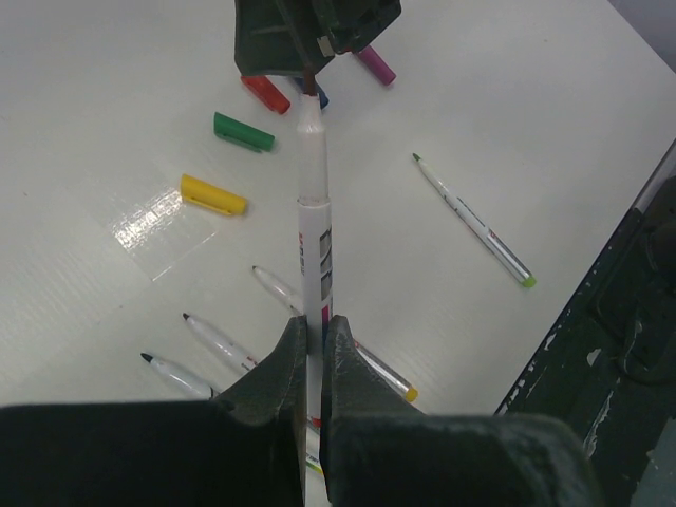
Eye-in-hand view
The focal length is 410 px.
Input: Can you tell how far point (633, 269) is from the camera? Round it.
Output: 14 in, roughly.
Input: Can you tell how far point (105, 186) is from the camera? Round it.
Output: 10 in, roughly.
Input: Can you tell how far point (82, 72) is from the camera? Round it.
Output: 10 in, roughly.
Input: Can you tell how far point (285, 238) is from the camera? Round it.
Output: 11 in, roughly.
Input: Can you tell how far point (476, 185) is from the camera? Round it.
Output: 13 in, roughly.
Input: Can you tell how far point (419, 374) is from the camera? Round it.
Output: 11 in, roughly.
